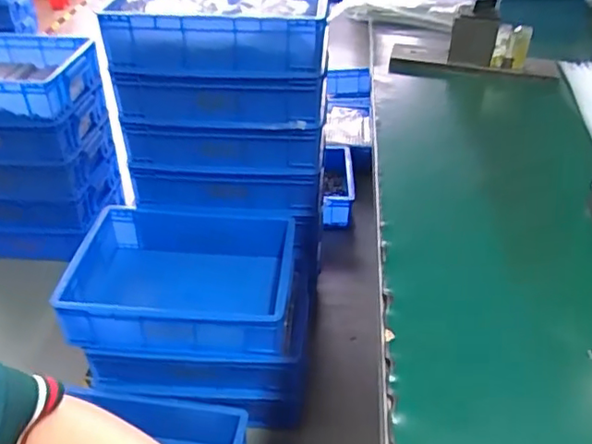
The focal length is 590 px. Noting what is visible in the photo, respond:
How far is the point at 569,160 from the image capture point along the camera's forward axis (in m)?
0.566

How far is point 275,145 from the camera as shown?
116.1cm

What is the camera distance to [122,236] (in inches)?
49.61

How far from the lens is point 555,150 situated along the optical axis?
1.912 ft

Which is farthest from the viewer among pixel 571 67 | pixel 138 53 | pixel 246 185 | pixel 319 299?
pixel 319 299

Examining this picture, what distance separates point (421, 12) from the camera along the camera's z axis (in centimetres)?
90.5

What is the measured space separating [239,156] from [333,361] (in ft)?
1.706

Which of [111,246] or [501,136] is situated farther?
[111,246]

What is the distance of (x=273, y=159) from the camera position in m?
1.180

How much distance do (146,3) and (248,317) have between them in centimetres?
63.3

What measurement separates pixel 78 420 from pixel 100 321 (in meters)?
0.791

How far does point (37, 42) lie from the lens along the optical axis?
4.965ft

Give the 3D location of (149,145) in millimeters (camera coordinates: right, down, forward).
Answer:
(-298, -155, 1196)

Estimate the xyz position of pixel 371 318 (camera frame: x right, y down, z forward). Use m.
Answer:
(0.174, 0.222, 1.362)

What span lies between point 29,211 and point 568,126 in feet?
4.212

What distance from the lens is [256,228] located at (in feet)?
4.109

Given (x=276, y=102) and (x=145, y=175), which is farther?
(x=145, y=175)

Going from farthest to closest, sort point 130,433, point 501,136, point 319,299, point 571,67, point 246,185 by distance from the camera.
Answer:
point 319,299, point 246,185, point 571,67, point 501,136, point 130,433

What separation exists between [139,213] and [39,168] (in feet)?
1.141

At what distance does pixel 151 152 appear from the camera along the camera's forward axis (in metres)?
1.205

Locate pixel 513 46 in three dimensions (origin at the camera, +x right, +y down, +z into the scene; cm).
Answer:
(26.1, -21.1, 70.7)

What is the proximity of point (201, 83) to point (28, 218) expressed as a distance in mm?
680

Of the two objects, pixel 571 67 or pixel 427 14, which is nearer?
pixel 571 67
